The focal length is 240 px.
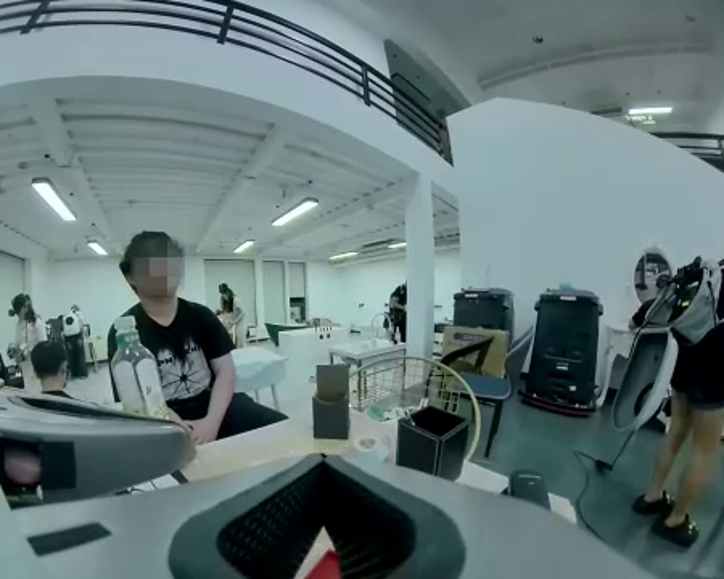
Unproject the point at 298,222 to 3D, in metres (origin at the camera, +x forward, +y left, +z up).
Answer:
(4.367, 1.140, 1.250)

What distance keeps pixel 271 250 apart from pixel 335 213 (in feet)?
5.56

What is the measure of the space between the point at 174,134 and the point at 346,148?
5.129 feet

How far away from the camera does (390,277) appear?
16.999ft

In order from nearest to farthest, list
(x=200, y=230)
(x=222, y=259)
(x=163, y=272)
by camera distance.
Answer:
(x=163, y=272) → (x=200, y=230) → (x=222, y=259)

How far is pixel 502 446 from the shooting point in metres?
1.35

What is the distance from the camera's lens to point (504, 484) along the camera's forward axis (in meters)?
0.31

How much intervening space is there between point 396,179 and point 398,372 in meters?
2.46

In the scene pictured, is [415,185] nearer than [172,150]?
No

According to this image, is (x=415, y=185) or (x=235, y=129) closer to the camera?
(x=235, y=129)

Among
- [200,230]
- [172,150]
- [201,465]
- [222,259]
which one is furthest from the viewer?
[222,259]

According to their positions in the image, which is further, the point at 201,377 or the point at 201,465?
the point at 201,377

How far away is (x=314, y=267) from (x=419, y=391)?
3.53m

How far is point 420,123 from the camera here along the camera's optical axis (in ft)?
10.38

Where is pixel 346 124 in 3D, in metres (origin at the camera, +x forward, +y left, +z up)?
(1.921, 0.096, 1.403)

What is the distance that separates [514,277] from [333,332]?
10.686 ft

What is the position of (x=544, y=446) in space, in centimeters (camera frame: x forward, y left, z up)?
(126.8, -129.5, -99.9)

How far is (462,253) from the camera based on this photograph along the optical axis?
310.2 cm

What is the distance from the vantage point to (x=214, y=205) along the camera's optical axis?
315.5cm

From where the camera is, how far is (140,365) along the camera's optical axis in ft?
1.01

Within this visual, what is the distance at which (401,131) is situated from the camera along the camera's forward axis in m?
2.50

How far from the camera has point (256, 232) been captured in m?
4.41

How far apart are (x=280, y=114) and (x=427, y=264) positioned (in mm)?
1944
